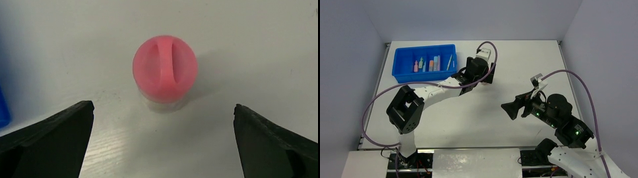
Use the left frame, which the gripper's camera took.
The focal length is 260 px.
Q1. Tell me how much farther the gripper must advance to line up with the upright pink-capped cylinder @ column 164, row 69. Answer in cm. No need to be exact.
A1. 2

